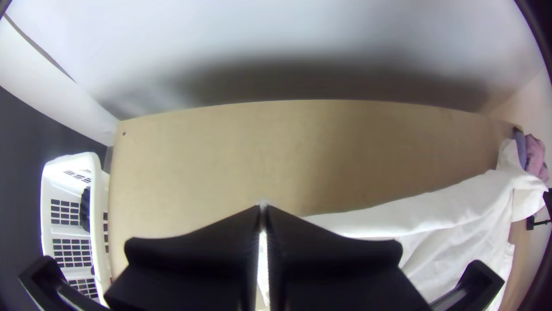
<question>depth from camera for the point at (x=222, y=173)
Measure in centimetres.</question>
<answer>24.3 cm</answer>
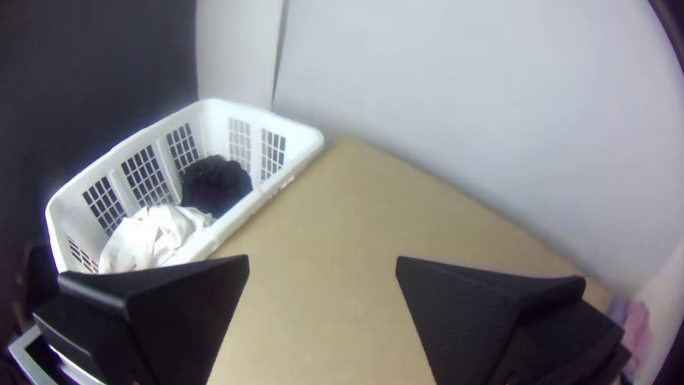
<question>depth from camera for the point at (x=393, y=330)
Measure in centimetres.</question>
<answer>28.5 cm</answer>
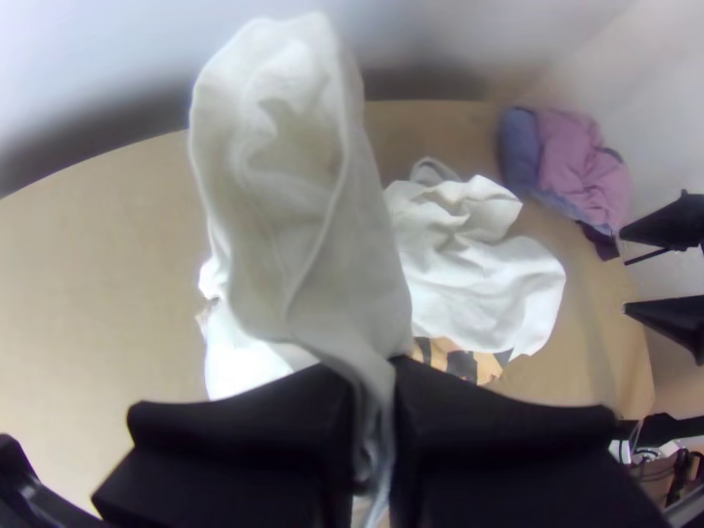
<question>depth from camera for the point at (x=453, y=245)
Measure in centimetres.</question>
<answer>31.2 cm</answer>
